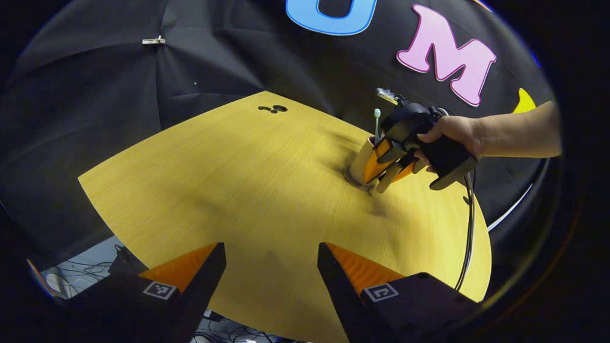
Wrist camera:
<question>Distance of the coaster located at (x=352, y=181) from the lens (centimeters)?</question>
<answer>42.7</answer>
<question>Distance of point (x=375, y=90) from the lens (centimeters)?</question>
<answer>58.6</answer>
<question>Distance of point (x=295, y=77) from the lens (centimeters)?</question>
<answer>64.8</answer>
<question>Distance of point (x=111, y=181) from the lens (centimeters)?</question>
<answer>19.9</answer>
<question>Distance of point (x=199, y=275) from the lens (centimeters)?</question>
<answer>8.8</answer>
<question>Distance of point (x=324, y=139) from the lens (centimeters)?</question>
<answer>56.5</answer>
